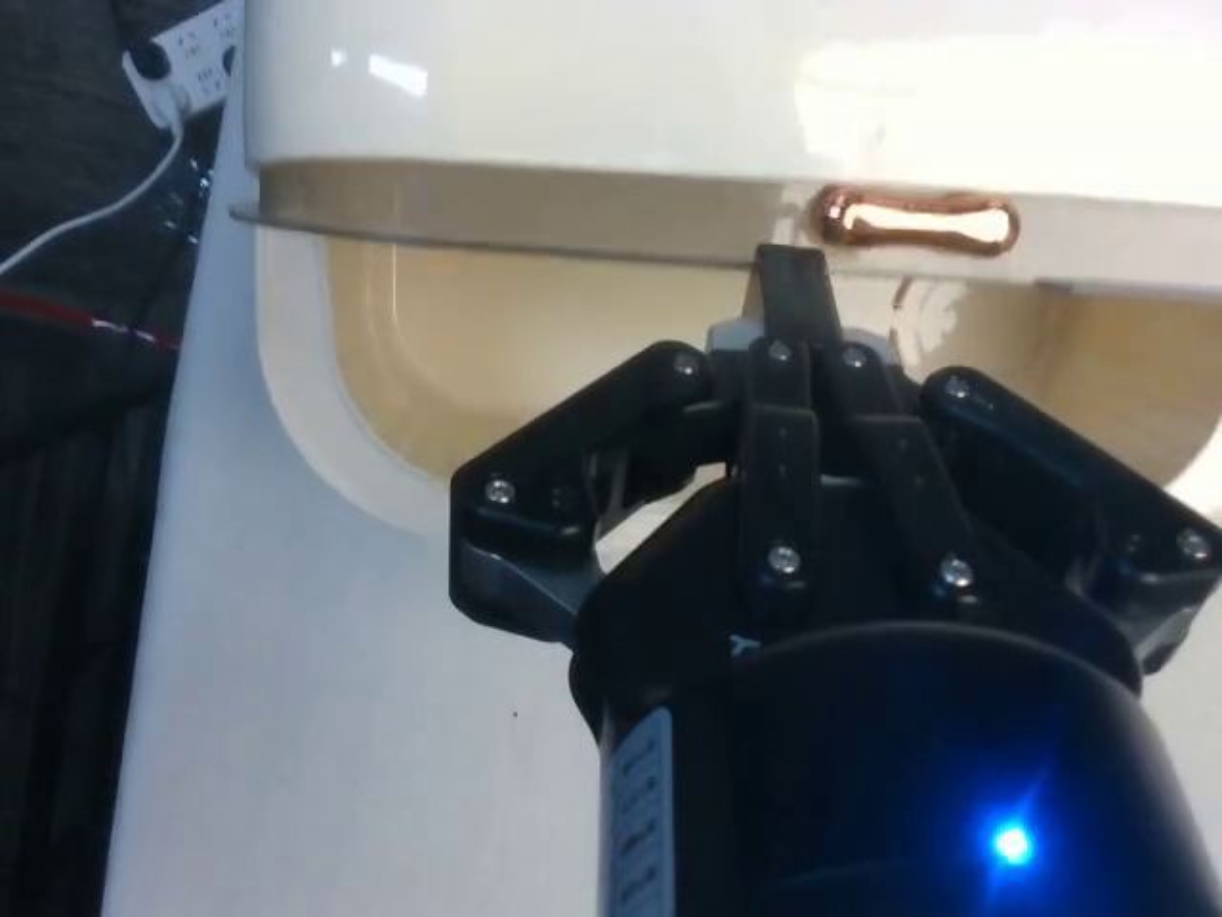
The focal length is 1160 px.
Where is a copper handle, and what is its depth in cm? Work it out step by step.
Position in the image: (917, 220)
Opposite edges: (813, 213), (1019, 227)
Apparent span = √((1019 − 813)² + (227 − 213)²) = 206 px
Physical span ≈ 4.5 cm
Distance = focal length × physical span / apparent span = 1160 × 4.5 / 206 = 25.3 cm
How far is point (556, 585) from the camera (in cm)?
15.7
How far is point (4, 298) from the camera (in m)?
1.30
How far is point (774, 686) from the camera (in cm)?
12.2
